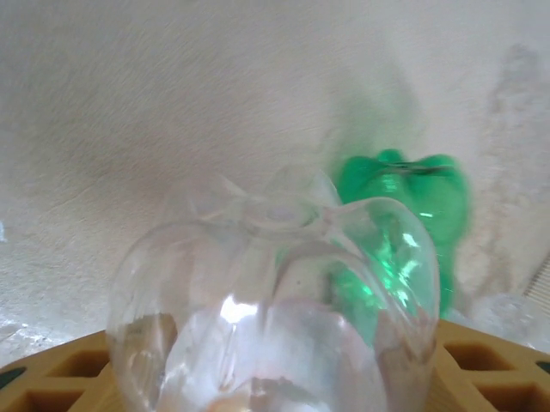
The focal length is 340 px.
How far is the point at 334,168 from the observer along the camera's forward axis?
6.98 inches

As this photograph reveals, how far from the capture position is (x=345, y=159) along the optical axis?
0.588 ft

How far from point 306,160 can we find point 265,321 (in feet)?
0.369

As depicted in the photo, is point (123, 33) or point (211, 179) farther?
point (211, 179)

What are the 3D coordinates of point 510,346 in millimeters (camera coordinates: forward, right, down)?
(67, 48, 29)

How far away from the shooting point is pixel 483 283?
325mm

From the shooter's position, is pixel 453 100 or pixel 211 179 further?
pixel 453 100

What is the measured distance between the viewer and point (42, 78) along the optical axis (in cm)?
10.2

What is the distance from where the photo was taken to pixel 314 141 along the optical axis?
0.541 feet

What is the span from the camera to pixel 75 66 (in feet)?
0.347

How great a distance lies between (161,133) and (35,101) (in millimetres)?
39

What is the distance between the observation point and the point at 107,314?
13.5 centimetres

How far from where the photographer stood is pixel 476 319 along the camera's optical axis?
0.324 m

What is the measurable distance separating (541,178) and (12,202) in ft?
1.357

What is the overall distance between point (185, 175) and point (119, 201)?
2.7cm

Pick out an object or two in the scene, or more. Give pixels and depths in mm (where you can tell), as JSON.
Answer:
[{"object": "clear bottle", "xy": [275, 300]}, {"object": "green bottle", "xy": [404, 197], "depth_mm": 147}]

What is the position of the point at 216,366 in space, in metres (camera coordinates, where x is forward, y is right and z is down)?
(0.061, -0.010, 0.030)

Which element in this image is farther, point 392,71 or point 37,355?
point 392,71
